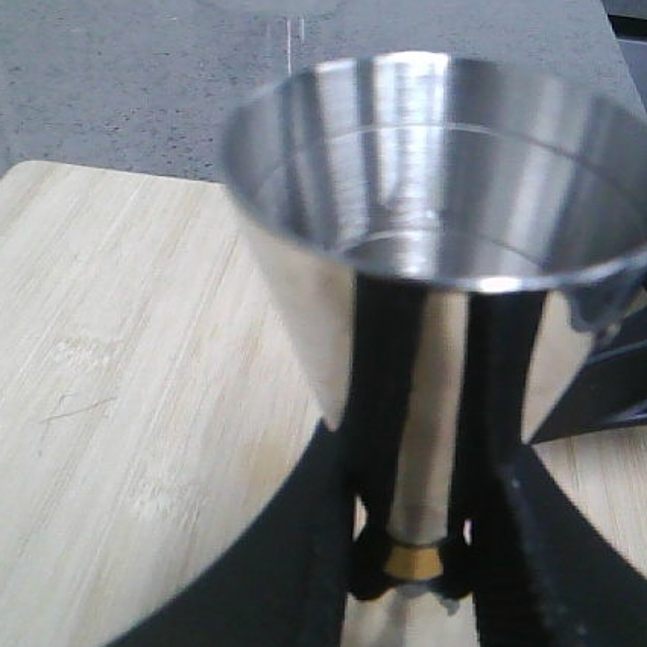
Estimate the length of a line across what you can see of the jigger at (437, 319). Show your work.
Physical span ≈ 6.9 cm
Edges: (436, 53), (440, 594)
Span in the image = √((440 - 436)² + (594 - 53)²) = 541 px
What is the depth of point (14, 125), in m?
0.364
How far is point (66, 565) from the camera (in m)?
0.179
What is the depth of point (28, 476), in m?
0.196
